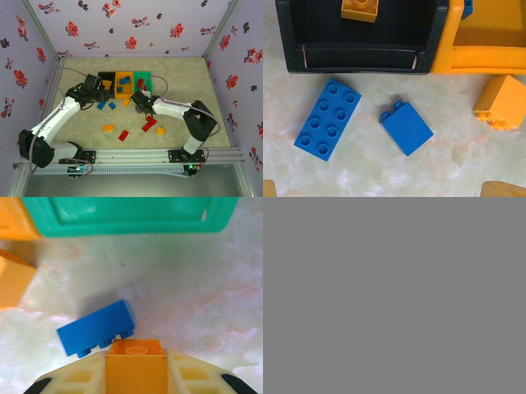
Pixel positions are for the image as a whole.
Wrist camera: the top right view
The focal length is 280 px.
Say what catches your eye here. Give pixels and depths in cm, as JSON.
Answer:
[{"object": "long blue brick", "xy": [327, 119], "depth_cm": 23.7}, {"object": "short blue brick", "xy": [405, 127], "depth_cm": 25.4}, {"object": "black bin", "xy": [289, 4], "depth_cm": 18.2}]

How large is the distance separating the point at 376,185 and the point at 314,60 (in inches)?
4.94

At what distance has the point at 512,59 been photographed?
252 mm

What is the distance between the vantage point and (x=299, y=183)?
246 mm

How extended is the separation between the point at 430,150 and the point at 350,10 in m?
0.149

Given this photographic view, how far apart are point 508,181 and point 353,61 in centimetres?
19.1

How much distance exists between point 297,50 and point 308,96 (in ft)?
0.185

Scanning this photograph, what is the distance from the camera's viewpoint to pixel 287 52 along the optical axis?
209 millimetres

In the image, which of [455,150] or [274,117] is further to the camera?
[455,150]

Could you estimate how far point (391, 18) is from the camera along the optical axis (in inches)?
10.63

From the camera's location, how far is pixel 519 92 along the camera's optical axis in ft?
0.854

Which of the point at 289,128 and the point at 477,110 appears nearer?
the point at 289,128

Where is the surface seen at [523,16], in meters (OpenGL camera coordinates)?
(0.133, 0.085, -0.297)

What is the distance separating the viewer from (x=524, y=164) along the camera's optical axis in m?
0.290

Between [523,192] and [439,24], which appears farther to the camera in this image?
[439,24]

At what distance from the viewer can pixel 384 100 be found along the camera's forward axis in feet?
0.877

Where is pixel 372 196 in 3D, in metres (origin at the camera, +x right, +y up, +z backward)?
(-0.020, -0.089, -0.258)

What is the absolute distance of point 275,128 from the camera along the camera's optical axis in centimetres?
24.6
